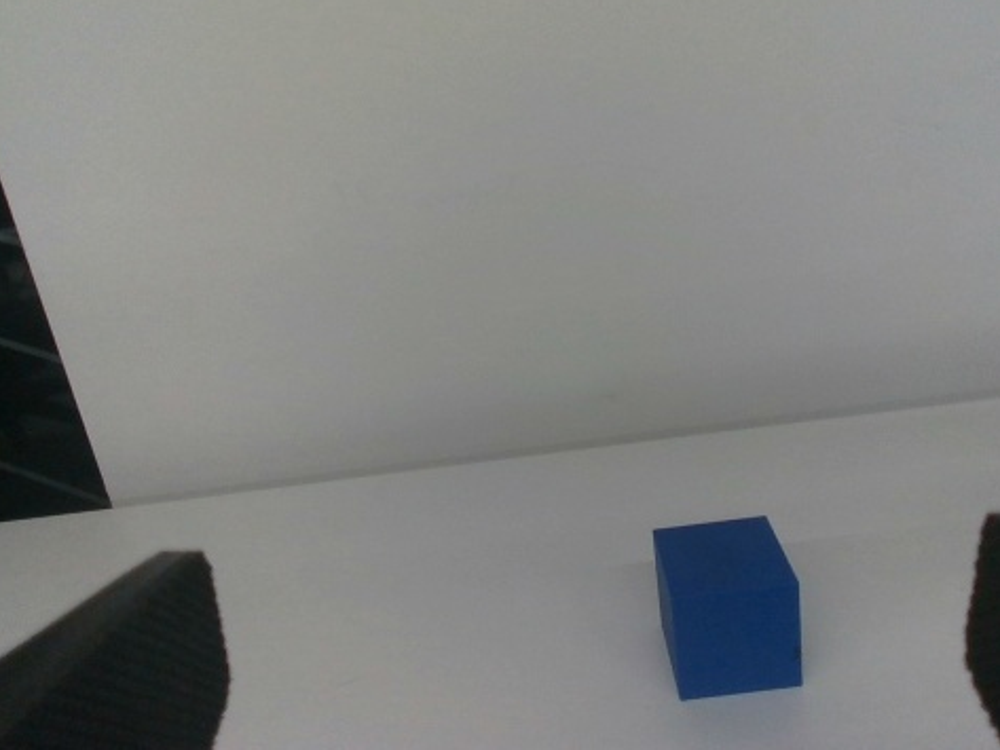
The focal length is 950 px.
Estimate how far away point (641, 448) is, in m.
0.599
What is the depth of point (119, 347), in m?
0.603
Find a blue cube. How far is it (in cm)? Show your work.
Pixel: (728, 609)
Endpoints: (720, 523), (742, 694)
Size in pixels = sqrt((742 - 720)**2 + (694 - 523)**2) = 172 px
Actual size ~ 6.9 cm
Distance from the camera = focal length * actual size / size in pixels = 950 * 6.9 / 172 = 38.1 cm
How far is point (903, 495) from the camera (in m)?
0.515
